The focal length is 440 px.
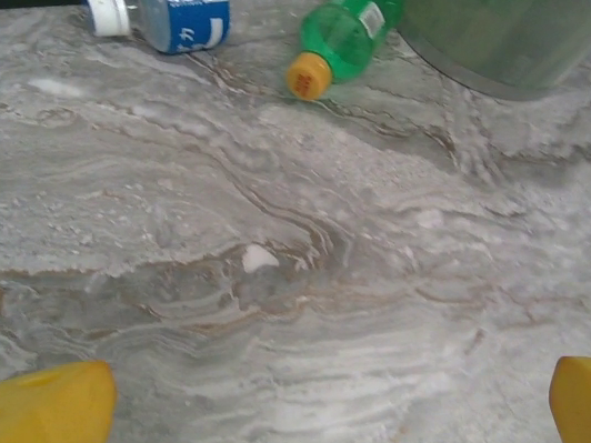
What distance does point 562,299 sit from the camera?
306mm

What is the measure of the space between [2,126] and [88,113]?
4.8cm

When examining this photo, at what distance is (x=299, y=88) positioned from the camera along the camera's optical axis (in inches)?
12.42

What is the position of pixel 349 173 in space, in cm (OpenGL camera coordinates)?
(4.0, 3.5, -31.9)

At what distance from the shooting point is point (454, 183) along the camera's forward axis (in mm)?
340

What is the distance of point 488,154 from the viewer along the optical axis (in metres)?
0.367

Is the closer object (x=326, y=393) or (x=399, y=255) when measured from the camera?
(x=326, y=393)

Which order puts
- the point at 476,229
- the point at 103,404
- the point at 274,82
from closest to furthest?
the point at 103,404 < the point at 476,229 < the point at 274,82

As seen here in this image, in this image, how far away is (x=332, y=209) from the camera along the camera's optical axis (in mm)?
300

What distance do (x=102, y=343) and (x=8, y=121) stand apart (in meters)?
0.156

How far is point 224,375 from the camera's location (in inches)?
9.03

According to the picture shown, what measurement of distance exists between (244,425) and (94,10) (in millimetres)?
268

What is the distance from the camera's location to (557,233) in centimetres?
33.8

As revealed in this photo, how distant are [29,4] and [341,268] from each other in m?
0.296

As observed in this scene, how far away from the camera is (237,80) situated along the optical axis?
342 millimetres

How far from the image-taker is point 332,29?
321 millimetres

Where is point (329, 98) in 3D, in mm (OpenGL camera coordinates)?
(28, 101, -356)

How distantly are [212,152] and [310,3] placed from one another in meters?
0.214

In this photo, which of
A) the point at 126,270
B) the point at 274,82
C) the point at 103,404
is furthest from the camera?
the point at 274,82

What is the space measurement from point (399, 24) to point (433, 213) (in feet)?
0.711

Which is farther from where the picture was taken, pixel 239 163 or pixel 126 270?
pixel 239 163

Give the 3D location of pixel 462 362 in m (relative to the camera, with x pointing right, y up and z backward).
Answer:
(0.103, -0.087, -0.262)

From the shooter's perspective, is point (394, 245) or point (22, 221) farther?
point (394, 245)
